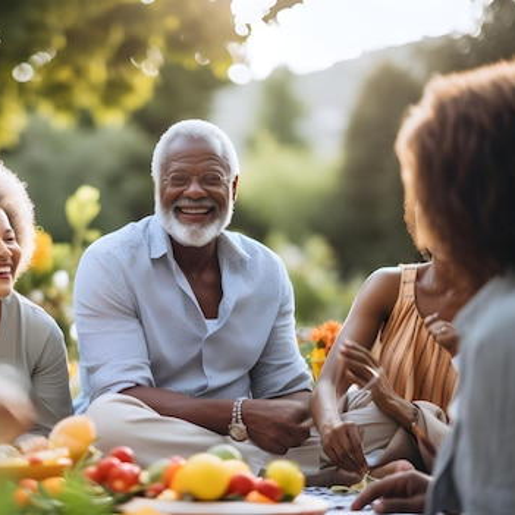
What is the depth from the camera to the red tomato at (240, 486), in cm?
332.2
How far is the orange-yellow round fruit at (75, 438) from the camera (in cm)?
371.7
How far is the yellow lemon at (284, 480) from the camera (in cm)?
340.0
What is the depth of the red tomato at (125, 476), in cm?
329.3
